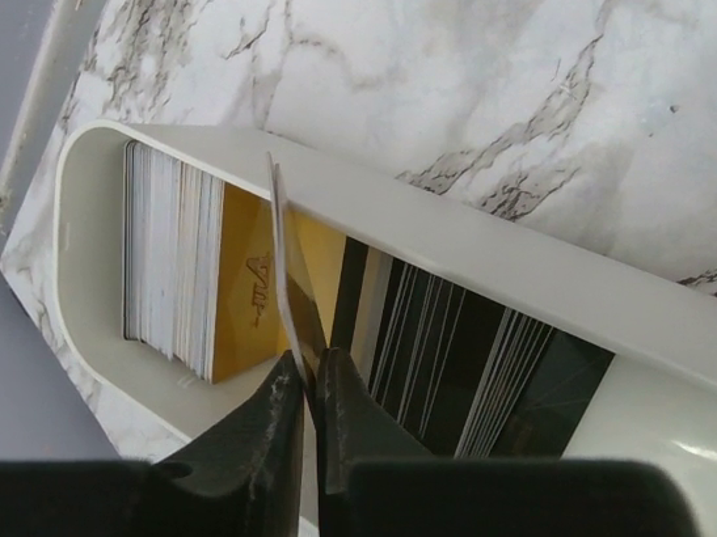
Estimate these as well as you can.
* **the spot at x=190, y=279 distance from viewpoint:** 9in
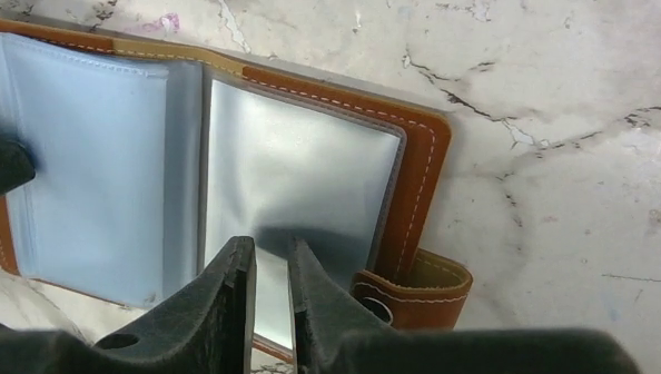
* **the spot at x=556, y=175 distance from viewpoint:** 5in
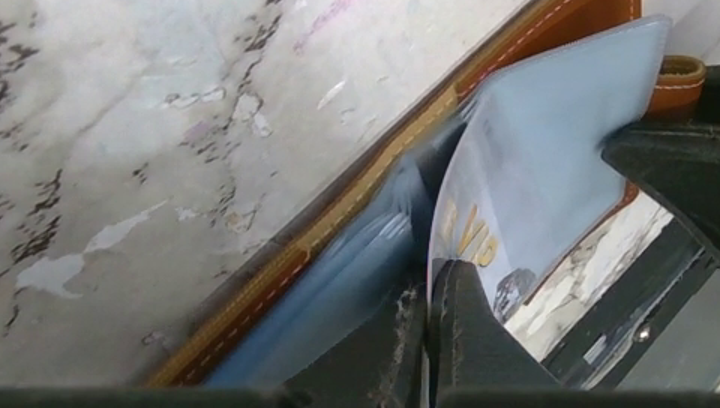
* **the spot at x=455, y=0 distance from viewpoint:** 5in
